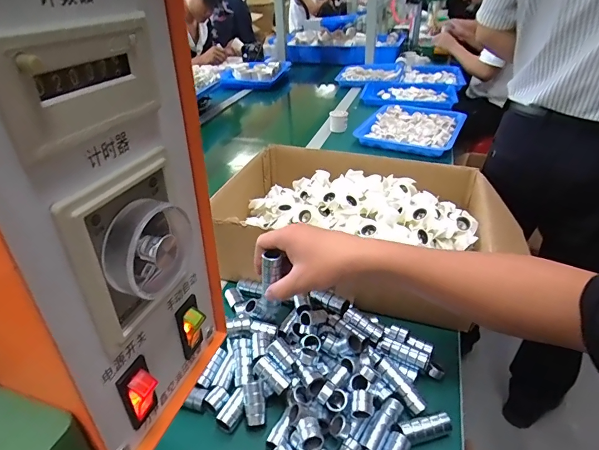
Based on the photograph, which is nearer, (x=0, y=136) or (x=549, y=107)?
(x=0, y=136)

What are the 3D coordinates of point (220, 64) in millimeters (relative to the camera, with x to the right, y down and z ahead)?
(-386, -785, 1909)

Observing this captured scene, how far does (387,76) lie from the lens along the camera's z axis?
1594mm

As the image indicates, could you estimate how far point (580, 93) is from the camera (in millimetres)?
777

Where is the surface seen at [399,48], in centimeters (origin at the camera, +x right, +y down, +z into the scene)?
(50.1, -88.7, 195.4)

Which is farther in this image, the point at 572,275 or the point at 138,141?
the point at 572,275

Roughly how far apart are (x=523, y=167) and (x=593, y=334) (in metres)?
0.64

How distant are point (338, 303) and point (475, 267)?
0.623 ft

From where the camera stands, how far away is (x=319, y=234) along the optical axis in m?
0.41

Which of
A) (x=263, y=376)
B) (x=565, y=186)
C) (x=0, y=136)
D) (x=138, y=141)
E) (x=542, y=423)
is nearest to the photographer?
(x=0, y=136)

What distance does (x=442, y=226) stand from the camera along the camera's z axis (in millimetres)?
581

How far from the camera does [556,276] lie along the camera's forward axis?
14.34 inches

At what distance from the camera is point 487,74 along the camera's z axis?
1738 millimetres

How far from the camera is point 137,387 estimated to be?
5.78 inches

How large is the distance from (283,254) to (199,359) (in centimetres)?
23.1

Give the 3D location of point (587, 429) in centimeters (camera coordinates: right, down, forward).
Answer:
(82.2, 58.4, 111.1)

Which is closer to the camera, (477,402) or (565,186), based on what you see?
(565,186)

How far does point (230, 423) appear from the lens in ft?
1.34

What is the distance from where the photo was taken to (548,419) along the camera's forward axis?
1.16 meters

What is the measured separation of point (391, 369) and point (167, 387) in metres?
0.33

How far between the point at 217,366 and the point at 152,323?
341 mm

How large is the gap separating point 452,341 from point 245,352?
266mm

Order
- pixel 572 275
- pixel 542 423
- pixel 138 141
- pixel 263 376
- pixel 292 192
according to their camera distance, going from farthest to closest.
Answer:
pixel 542 423, pixel 292 192, pixel 263 376, pixel 572 275, pixel 138 141
